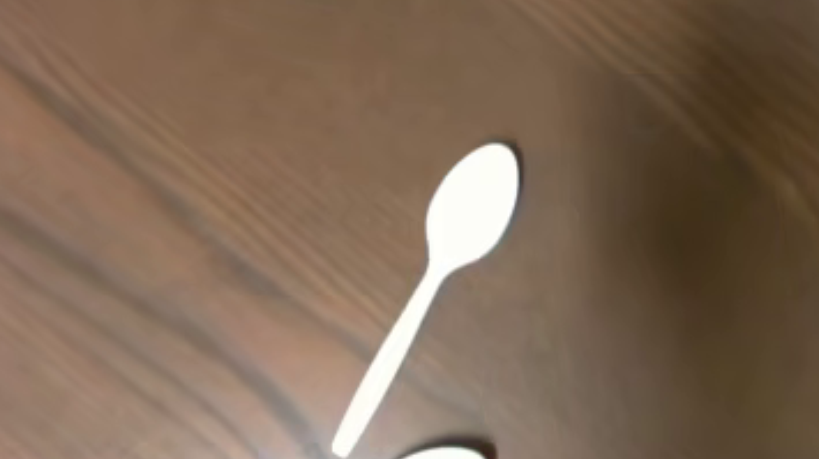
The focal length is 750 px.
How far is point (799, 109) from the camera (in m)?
0.391
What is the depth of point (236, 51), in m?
0.393
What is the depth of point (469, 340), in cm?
37.2
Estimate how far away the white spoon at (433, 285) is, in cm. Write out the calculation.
Real size: about 17.0 cm
Opposite edges: (348, 455), (503, 146)
Apparent size = sqrt((503 - 348)^2 + (455 - 146)^2) = 346 px
Depth = focal length * real size / apparent size = 750 * 17.0 / 346 = 36.8 cm
